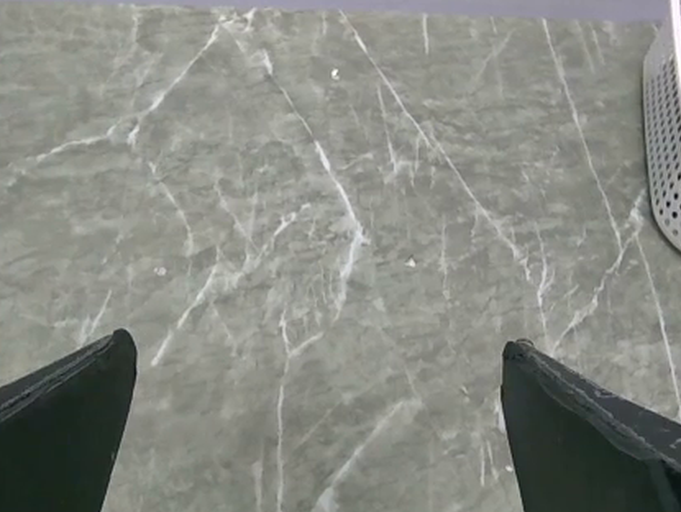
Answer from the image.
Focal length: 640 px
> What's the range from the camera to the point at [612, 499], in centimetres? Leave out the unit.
8.7
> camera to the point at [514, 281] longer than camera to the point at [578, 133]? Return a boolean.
false
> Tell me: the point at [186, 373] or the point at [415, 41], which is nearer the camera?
point at [186, 373]
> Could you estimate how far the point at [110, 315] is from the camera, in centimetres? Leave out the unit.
39.2
